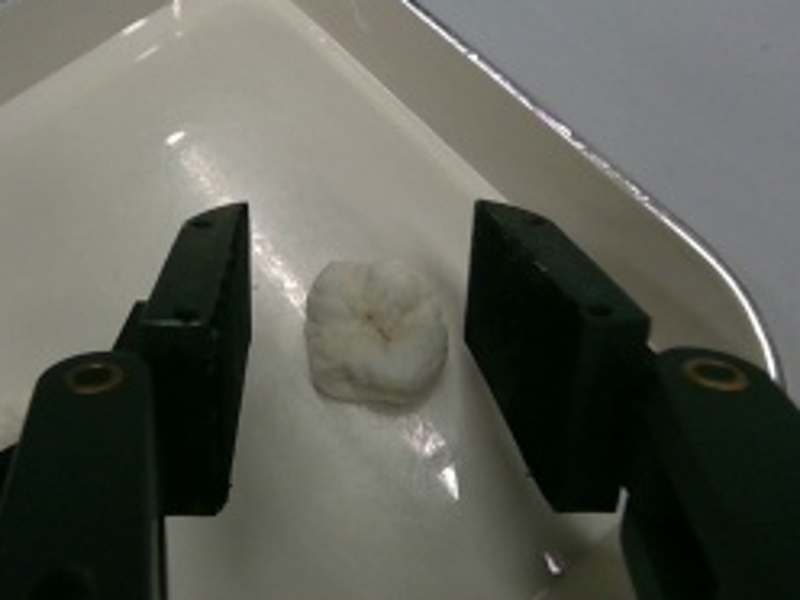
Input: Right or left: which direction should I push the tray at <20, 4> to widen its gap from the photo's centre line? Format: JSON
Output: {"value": "left"}
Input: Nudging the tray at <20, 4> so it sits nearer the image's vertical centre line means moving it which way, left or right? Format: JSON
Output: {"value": "right"}
